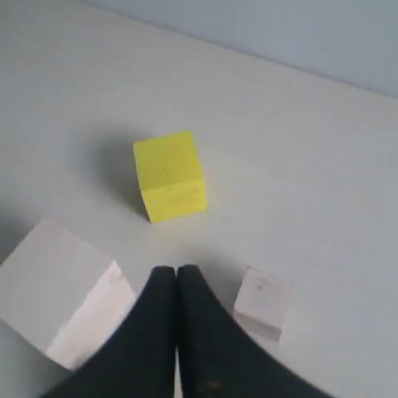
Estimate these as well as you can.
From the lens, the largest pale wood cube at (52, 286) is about 311 mm away.
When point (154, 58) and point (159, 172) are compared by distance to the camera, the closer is point (159, 172).
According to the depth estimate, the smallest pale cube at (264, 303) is 341 mm from the camera.
